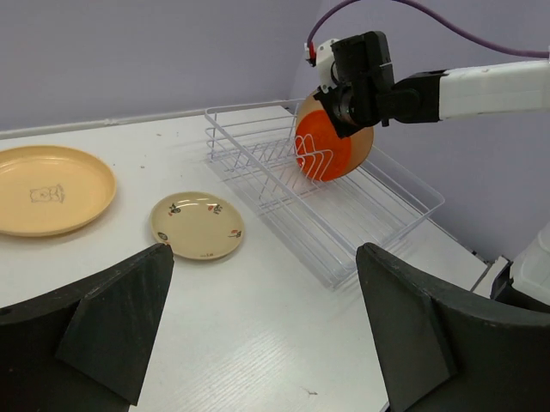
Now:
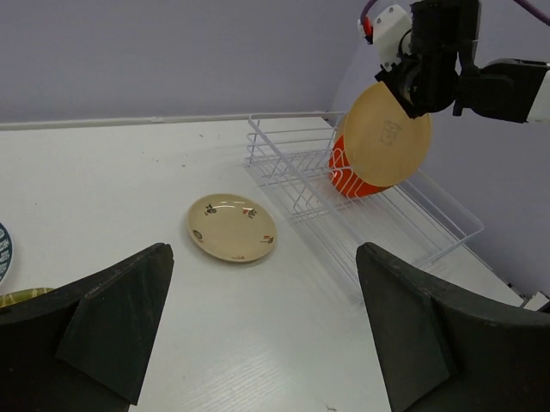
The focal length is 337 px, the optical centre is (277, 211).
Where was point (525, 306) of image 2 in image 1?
[488, 272]
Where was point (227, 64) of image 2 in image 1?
[177, 59]
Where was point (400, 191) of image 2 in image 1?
[363, 172]
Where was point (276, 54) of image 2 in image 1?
[227, 45]
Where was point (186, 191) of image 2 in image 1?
[147, 193]
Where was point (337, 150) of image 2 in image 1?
[298, 138]
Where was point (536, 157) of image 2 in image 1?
[486, 128]
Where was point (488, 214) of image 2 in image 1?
[448, 186]
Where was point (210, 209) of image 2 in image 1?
[173, 209]
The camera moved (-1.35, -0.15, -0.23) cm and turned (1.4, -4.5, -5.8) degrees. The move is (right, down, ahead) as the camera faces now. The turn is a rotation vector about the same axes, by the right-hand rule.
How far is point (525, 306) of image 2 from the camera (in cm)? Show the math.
Same point in image 1: (488, 272)
Lens distortion: small
With the camera's turn undone = (488, 272) rotated by (-1.4, 4.5, 5.8) degrees = (520, 308)
Shift in x = 520 - 525 = -5 px, too small to triangulate
Depth ≈ 67.8 cm
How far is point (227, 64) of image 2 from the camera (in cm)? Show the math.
Same point in image 1: (177, 59)
Lens distortion: small
With the camera's turn undone = (177, 59) rotated by (-1.4, 4.5, 5.8) degrees = (221, 64)
Shift in x = 221 - 227 = -6 px, too small to triangulate
Depth ≈ 75.5 cm
